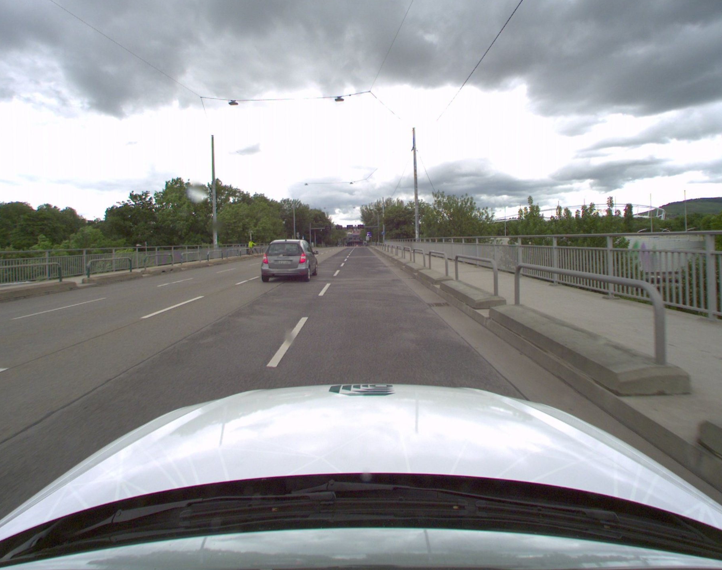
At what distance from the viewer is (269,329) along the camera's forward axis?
22.0 ft

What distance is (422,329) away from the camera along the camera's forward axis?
21.8ft

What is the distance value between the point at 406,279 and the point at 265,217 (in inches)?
2054

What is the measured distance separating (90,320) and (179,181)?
221ft

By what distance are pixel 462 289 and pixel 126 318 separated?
6.90 meters

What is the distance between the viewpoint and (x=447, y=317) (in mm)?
7610

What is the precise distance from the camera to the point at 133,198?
65830 mm

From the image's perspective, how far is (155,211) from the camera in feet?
221

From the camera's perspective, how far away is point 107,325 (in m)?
7.03

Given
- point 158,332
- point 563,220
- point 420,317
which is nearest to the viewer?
point 158,332

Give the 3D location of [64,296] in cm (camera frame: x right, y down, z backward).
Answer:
(-922, 34, -1211)

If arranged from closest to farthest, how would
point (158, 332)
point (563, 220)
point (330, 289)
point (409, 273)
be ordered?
point (158, 332) < point (330, 289) < point (409, 273) < point (563, 220)

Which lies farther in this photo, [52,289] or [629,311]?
[52,289]

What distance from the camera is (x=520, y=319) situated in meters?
5.52

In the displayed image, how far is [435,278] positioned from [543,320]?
6.43m

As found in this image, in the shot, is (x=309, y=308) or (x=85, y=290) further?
(x=85, y=290)

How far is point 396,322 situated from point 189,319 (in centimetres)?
392

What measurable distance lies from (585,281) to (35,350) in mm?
10354

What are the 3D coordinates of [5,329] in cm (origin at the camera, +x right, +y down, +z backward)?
(-650, 79, -717)

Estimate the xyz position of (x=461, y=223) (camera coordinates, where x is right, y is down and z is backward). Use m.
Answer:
(9.09, -5.55, -34.90)

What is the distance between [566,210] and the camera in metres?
35.5

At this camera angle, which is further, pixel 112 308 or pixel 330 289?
pixel 330 289

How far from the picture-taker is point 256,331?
6558 mm
